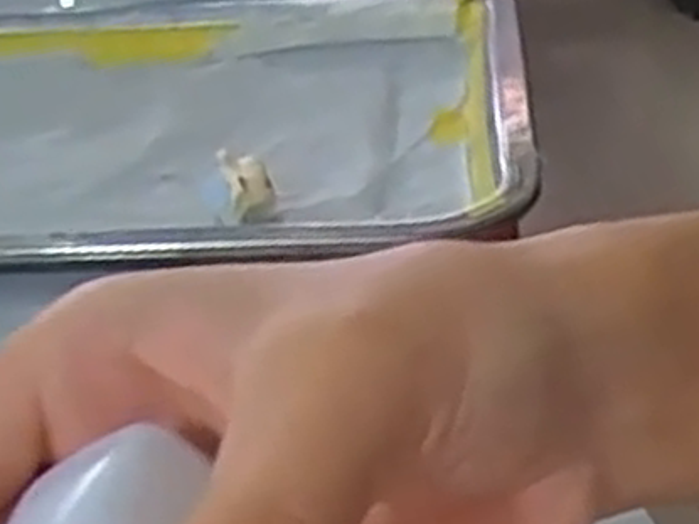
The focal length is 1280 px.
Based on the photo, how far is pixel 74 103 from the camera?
53.4 cm

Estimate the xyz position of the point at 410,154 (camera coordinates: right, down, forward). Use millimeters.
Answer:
(22, -39, 464)

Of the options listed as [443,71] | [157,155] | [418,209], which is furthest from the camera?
[443,71]

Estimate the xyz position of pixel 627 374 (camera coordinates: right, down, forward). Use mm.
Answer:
(44, 18, 207)

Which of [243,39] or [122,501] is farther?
[243,39]

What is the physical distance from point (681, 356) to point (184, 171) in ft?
0.885

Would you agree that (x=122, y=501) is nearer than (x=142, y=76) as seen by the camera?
Yes

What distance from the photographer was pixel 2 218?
17.50 inches

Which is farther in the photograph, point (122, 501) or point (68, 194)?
point (68, 194)

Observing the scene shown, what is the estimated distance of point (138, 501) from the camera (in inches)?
6.20

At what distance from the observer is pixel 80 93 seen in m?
0.549

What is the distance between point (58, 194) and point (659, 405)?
0.932 ft

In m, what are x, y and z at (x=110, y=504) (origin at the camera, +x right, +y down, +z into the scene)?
(-0.030, 0.031, 0.159)

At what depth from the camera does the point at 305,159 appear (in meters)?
0.473

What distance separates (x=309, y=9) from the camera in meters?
0.599

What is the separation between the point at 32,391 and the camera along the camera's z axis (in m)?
0.178

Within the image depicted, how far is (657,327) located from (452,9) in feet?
1.239

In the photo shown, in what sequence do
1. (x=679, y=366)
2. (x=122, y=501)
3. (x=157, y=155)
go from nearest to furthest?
(x=122, y=501)
(x=679, y=366)
(x=157, y=155)

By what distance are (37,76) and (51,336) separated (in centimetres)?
41.4

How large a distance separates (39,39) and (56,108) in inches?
3.47

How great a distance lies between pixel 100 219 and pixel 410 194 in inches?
4.27

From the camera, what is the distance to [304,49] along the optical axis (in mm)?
580

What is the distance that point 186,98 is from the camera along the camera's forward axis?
52.5 centimetres
